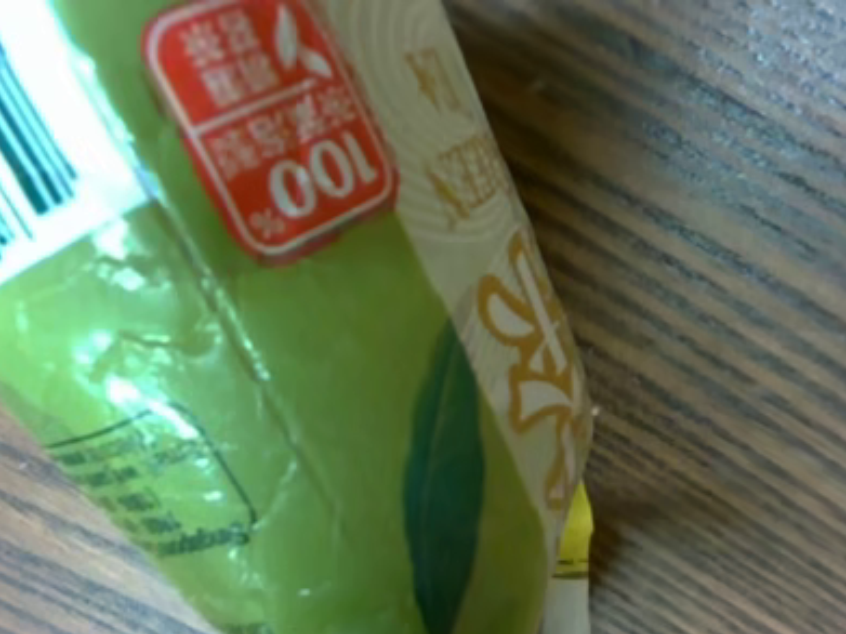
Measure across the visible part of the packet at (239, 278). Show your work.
Physical size ≈ 5.5 cm
Endpoints: (46, 453), (467, 74)
Size in pixels = √((467 − 46)² + (453 − 74)²) = 566 px
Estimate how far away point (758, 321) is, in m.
0.09
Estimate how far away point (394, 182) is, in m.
0.06
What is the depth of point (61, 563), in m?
0.13
